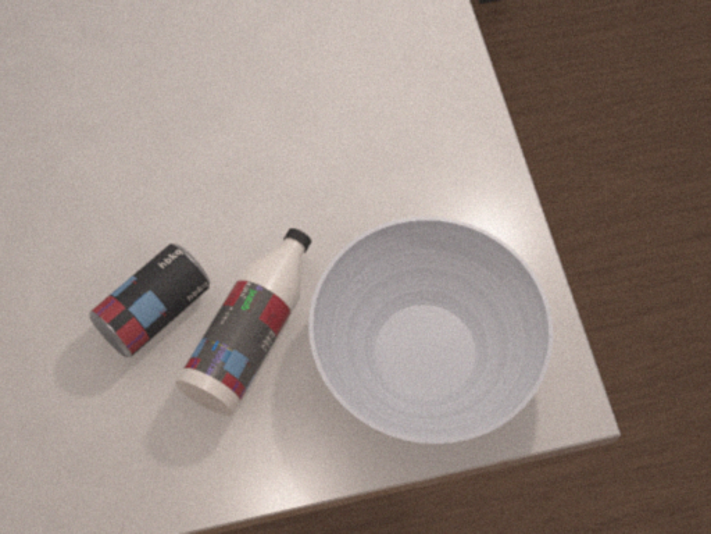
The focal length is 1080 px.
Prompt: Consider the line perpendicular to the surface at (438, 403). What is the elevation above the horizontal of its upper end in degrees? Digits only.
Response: 51

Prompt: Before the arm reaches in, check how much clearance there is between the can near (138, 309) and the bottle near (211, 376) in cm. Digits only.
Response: 2.6

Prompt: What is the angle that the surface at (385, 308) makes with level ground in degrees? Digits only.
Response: 40

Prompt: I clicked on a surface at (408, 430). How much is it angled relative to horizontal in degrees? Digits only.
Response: 54

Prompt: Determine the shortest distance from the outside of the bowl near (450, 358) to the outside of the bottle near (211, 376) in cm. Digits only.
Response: 3.4

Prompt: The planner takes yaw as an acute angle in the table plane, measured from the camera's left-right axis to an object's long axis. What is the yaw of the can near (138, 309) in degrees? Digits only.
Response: 46

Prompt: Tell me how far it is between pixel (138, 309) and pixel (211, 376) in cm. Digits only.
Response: 11.2

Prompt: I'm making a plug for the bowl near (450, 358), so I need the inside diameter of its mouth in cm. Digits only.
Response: 24.5

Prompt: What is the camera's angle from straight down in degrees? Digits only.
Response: 25

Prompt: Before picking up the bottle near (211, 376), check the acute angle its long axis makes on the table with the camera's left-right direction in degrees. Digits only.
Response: 63

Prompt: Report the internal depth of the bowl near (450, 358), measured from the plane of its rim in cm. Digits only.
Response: 7.6

